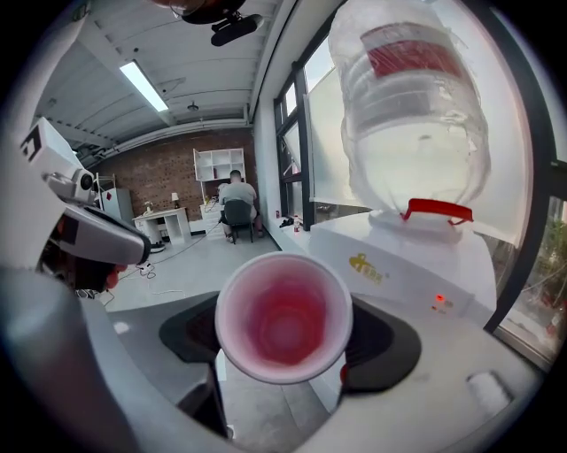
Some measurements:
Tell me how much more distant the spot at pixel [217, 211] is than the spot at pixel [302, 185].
Roughly 989 millimetres.
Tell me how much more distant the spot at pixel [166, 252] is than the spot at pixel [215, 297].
Roughly 1936 millimetres.
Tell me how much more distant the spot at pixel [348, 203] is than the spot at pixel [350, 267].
Roughly 851 millimetres.
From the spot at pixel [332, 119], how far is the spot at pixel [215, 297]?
That's roughly 1416 millimetres.
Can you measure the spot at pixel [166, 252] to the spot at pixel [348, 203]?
Straight line: 2995 millimetres.
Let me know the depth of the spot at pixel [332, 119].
The spot at pixel [332, 119] sits about 954 millimetres away.
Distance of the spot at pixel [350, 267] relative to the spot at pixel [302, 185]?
About 1456 millimetres apart.
